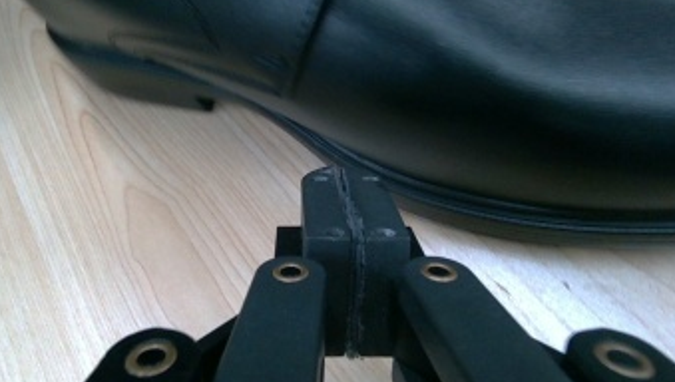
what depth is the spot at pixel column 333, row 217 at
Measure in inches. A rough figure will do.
3 in
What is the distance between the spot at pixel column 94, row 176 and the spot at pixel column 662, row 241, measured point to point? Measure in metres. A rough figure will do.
0.21 m
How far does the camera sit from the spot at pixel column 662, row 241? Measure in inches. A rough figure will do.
5 in
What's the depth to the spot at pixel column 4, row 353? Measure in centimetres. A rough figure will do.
16 cm
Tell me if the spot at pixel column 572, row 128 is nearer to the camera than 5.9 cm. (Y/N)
N
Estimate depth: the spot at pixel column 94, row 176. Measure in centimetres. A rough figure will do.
19 cm
